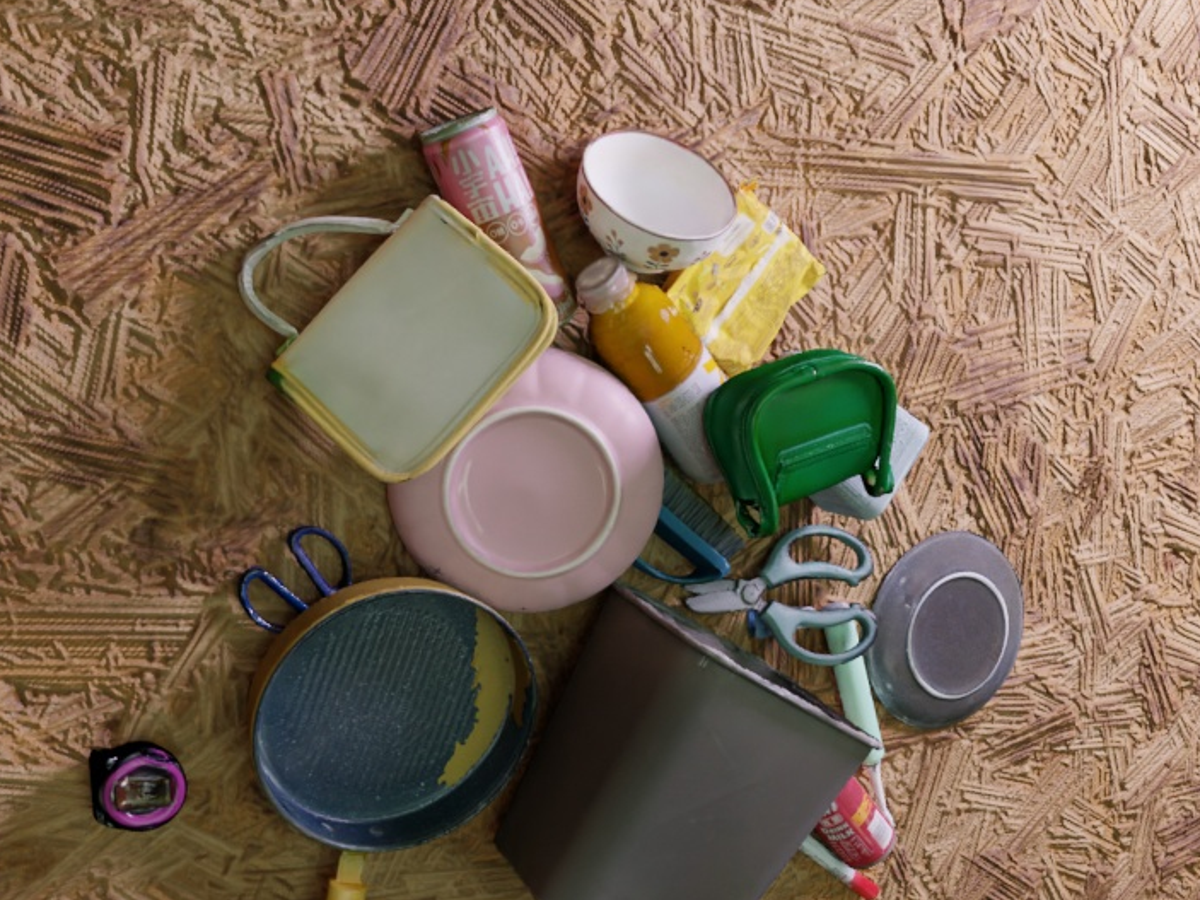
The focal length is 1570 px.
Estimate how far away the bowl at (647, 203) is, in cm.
110.3
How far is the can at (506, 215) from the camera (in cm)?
105.8
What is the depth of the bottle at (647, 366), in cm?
112.7
